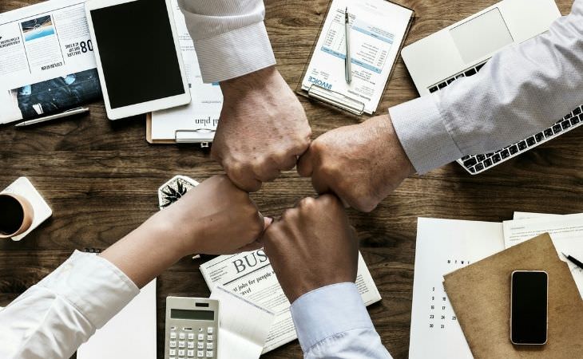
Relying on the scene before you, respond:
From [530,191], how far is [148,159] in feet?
2.55

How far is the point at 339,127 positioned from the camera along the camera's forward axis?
1.25m

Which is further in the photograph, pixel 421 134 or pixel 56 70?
pixel 56 70

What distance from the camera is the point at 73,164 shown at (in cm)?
129

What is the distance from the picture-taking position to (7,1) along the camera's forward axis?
4.30ft

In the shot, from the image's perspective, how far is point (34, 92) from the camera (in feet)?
4.25

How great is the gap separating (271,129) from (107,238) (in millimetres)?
441

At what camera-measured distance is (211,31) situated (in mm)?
1063

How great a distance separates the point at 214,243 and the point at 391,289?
38 centimetres

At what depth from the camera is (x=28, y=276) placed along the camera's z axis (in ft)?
4.20

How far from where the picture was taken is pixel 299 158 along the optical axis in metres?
1.14

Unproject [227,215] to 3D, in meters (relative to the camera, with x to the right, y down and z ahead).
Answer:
(-0.12, 0.07, 1.11)

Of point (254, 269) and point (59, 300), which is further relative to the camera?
point (254, 269)

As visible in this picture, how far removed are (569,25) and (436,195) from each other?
15.8 inches

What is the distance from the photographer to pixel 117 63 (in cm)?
127

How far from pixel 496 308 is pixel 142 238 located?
70 cm

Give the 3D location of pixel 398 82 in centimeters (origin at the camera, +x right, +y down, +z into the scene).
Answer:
(22, -20, 125)

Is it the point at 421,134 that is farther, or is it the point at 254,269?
the point at 254,269

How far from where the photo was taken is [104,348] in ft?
4.09

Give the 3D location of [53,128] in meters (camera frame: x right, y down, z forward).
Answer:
(-0.50, -0.11, 1.30)

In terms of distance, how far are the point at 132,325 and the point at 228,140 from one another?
0.45 metres
